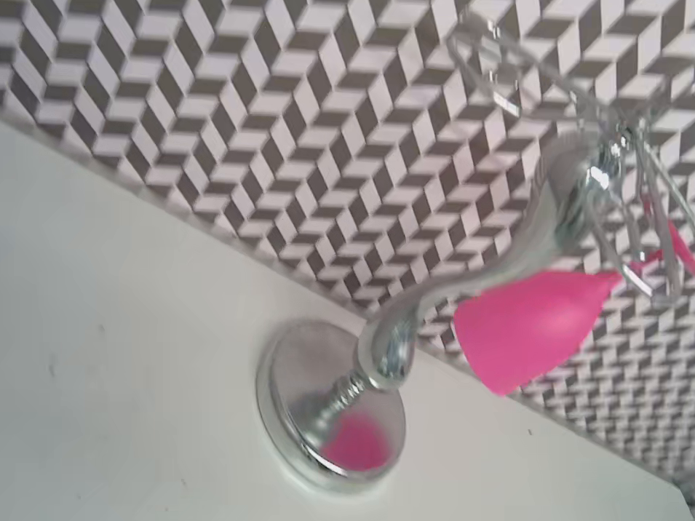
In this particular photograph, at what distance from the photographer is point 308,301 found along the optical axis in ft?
1.777

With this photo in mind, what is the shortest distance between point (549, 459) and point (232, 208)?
0.469m

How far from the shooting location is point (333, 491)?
15.58 inches

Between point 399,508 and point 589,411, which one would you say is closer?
point 399,508

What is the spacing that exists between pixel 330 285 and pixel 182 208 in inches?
7.23

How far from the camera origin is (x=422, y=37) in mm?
409

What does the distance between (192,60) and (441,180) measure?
0.254m

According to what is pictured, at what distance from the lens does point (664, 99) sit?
0.401 meters

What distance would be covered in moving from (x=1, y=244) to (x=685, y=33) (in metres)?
0.563

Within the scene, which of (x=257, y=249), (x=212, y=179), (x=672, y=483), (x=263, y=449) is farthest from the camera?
(x=672, y=483)

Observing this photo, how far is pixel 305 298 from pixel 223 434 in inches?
7.77

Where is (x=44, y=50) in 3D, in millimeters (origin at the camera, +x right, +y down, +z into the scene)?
(-261, -168, 409)

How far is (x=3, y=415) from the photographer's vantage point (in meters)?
0.291

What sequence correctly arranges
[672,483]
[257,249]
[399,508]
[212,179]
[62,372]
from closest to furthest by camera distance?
1. [62,372]
2. [399,508]
3. [212,179]
4. [257,249]
5. [672,483]

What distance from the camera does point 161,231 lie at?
474 mm

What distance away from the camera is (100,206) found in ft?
1.472

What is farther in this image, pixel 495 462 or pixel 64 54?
pixel 495 462

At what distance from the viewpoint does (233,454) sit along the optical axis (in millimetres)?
364

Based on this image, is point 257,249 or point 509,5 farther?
point 257,249

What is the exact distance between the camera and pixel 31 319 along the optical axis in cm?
33.7

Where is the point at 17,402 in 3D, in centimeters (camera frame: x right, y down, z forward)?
(-21.3, 8.6, 30.3)

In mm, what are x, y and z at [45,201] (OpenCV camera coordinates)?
(-267, -48, 418)

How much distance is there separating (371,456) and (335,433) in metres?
0.037
